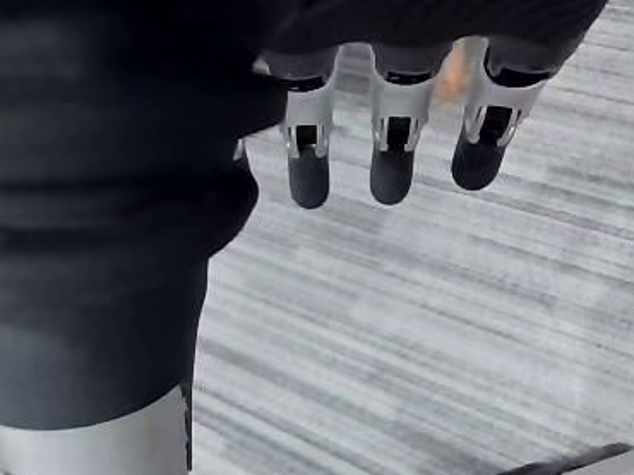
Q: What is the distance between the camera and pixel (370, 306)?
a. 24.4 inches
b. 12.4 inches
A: a
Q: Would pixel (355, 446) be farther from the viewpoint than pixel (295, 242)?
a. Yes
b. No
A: b
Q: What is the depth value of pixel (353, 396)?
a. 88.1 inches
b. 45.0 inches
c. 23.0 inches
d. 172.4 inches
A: c
